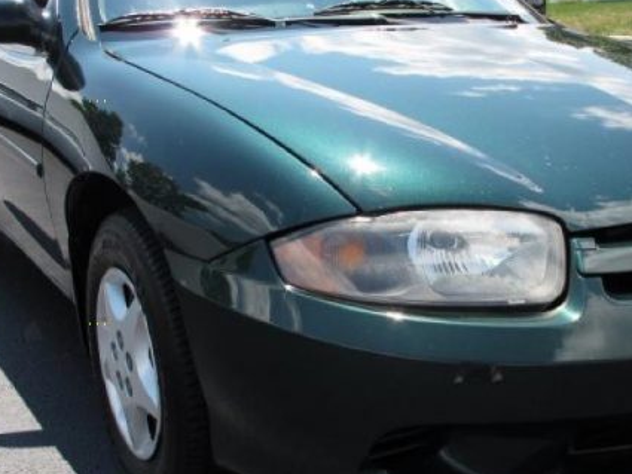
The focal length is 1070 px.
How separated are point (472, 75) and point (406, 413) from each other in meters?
1.09

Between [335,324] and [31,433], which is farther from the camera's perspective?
[31,433]

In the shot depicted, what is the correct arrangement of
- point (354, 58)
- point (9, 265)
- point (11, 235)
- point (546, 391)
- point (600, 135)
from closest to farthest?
1. point (546, 391)
2. point (600, 135)
3. point (354, 58)
4. point (11, 235)
5. point (9, 265)

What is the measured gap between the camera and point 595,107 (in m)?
2.45

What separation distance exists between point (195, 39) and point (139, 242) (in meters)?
0.77

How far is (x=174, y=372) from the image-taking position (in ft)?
7.58

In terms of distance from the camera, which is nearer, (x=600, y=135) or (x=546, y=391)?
(x=546, y=391)

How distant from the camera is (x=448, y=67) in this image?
8.98ft

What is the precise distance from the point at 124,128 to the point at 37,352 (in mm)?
1495

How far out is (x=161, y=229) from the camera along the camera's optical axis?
2336mm

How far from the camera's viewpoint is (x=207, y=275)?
217 centimetres

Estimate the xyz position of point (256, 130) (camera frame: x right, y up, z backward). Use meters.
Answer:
(-0.12, 0.23, -2.27)

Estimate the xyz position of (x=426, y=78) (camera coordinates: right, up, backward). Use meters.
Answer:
(0.27, 0.39, -2.62)

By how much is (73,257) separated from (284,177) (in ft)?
3.53

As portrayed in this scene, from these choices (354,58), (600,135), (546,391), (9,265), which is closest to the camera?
(546,391)

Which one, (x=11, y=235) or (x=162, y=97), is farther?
(x=11, y=235)

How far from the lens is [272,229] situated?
6.76 feet

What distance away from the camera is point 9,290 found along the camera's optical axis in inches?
180

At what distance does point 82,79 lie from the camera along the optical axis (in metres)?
2.91

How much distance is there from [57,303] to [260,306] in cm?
251

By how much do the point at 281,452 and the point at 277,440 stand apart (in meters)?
0.03

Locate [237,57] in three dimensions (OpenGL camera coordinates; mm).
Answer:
(-202, 463, -2776)

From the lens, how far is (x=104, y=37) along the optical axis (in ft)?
9.93
